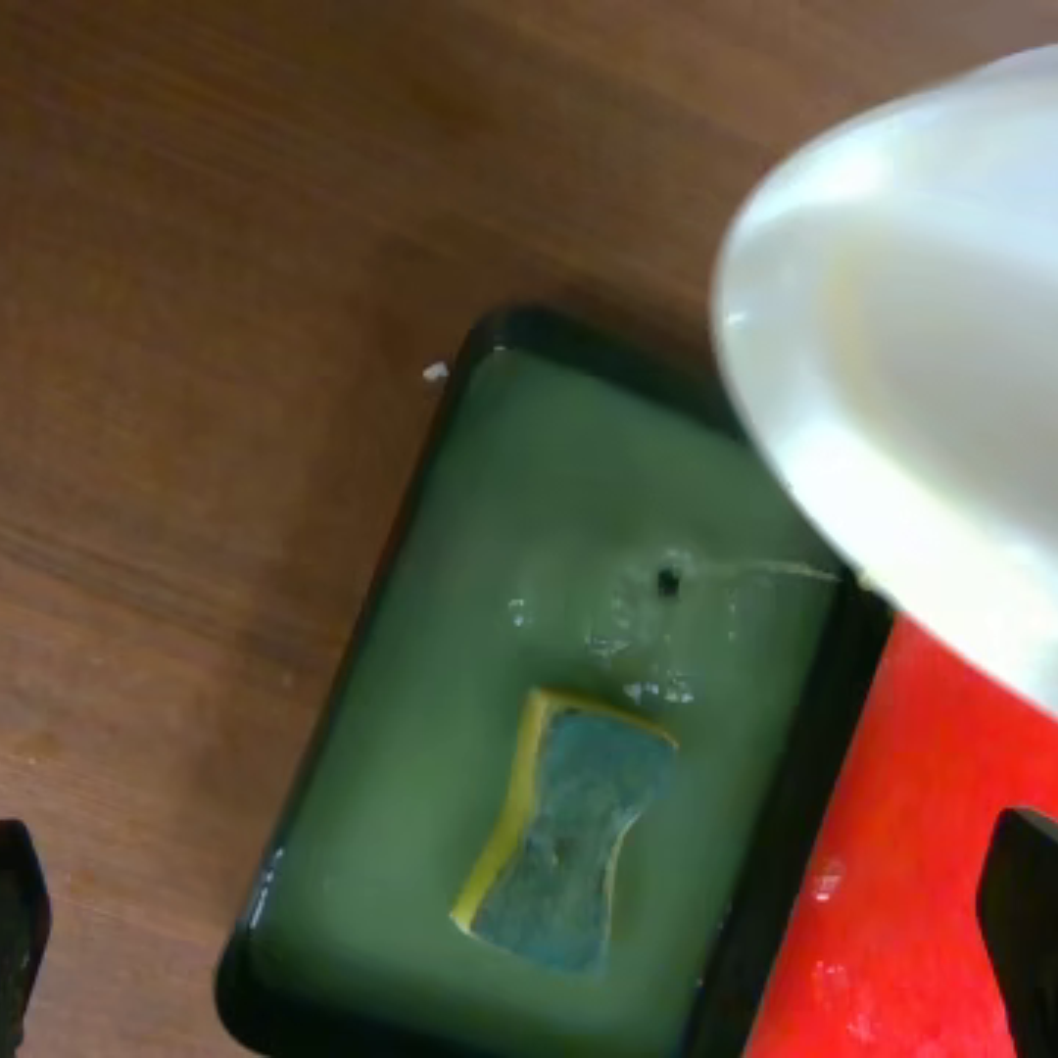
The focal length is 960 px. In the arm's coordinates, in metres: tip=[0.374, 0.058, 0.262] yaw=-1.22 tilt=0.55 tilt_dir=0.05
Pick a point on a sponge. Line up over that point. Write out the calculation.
Sponge: at (592, 765)
Going straight down, the gripper lands at: (391, 664)
Offset right in the picture ≈ 0.071 m
Offset up in the picture ≈ -0.035 m
Picture right, in the arm's axes = (cos(yaw), sin(yaw)) = (cos(-1.22), sin(-1.22)) = (0.344, -0.939)
Picture up, in the arm's axes = (-sin(yaw), cos(yaw)) = (0.939, 0.344)
Move = offset right × picture right + offset up × picture up = 0.071 × (0.344, -0.939) + (-0.035) × (0.939, 0.344) = (-0.008, -0.079) m
New position = tip + move = (0.374, 0.058) + (-0.008, -0.079) = (0.366, -0.021) m
Length of the move = √((-0.008)² + (-0.079)²) = 0.079 m
Already lined up (within 0.02 m)? 0.079 ≥ 0.02, so no
